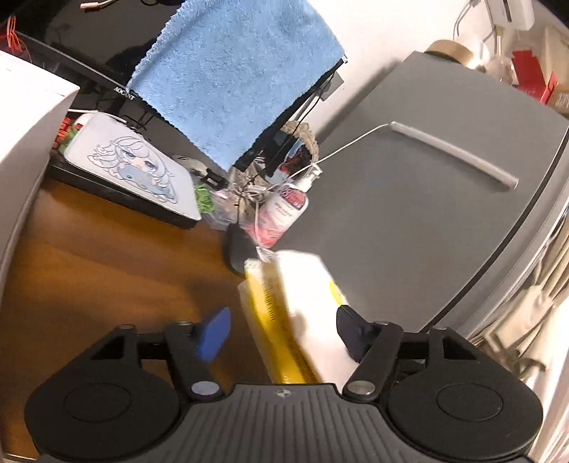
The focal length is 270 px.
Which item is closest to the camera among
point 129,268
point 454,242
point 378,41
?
point 129,268

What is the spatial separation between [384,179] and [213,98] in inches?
14.16

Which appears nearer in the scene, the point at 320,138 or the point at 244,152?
the point at 244,152

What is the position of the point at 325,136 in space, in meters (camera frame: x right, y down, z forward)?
(0.112, -0.304, 0.670)

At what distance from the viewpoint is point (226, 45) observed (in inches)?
13.25

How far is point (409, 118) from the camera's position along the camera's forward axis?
48.4 cm

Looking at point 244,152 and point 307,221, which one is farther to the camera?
point 307,221

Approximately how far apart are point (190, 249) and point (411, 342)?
31.0 centimetres

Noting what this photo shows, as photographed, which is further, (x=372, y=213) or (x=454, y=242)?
(x=372, y=213)

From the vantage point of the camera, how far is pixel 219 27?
0.307 meters

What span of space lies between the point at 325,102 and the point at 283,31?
309mm

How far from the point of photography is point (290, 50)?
39.5 cm

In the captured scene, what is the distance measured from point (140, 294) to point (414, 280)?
397 mm

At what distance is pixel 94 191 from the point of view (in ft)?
0.817

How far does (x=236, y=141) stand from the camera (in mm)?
484

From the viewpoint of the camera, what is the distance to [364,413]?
50 millimetres

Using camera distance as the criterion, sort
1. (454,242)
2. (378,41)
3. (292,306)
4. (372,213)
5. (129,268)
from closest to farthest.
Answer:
1. (292,306)
2. (129,268)
3. (454,242)
4. (372,213)
5. (378,41)

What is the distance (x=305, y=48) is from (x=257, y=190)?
0.331 meters

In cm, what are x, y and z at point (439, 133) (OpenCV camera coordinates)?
(31.2, -23.3, 43.1)

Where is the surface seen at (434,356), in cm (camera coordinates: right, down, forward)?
(4.7, 3.4, 6.8)

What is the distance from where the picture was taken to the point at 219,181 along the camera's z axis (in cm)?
52.2

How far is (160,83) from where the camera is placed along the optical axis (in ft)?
1.106

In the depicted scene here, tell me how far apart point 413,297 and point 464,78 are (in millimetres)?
519
